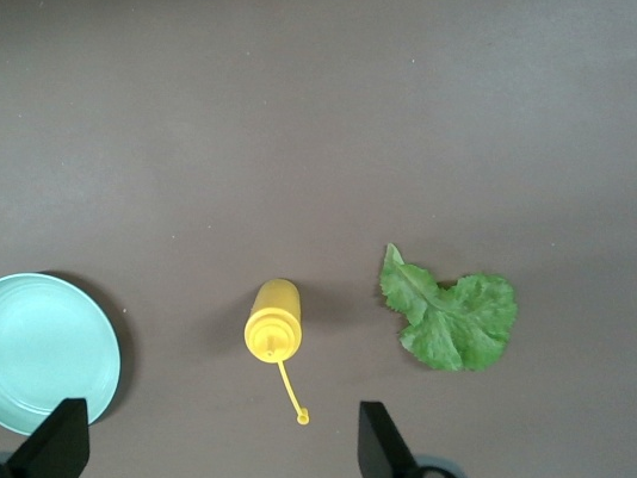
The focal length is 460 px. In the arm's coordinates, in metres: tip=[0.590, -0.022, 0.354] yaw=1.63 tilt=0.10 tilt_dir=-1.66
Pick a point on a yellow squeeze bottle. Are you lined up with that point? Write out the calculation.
Yellow squeeze bottle: pixel (273, 320)
Spot straight below the gripper: (276, 264)
Gap right in the picture: about 0.006 m
Gap up in the picture: about -0.024 m
Picture right, in the arm's axes = (cos(yaw), sin(yaw)) = (cos(1.63), sin(1.63)) = (-0.059, 0.998)
Picture up, in the arm's axes = (-sin(yaw), cos(yaw)) = (-0.998, -0.059)
Move = gap right * picture right + gap up * picture up = 0.006 * (-0.059, 0.998) + (-0.024) * (-0.998, -0.059) = (0.024, 0.007) m
New position = tip + move = (0.590, -0.022) + (0.024, 0.007) = (0.614, -0.015) m
Distance to move = sqrt(0.024^2 + 0.007^2) = 0.025 m
Lined up (within 0.02 m)? 0.025 >= 0.02, so no
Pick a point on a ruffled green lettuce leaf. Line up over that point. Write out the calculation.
Ruffled green lettuce leaf: pixel (452, 314)
Spot straight below the gripper: (276, 264)
Gap right in the picture: about 0.191 m
Gap up in the picture: about -0.053 m
Picture right, in the arm's axes = (cos(yaw), sin(yaw)) = (cos(1.63), sin(1.63)) = (-0.059, 0.998)
Picture up, in the arm's axes = (-sin(yaw), cos(yaw)) = (-0.998, -0.059)
Move = gap right * picture right + gap up * picture up = 0.191 * (-0.059, 0.998) + (-0.053) * (-0.998, -0.059) = (0.042, 0.194) m
New position = tip + move = (0.590, -0.022) + (0.042, 0.194) = (0.632, 0.172) m
Distance to move = sqrt(0.042^2 + 0.194^2) = 0.198 m
Lined up to begin with (within 0.02 m)? 0.198 >= 0.02, so no
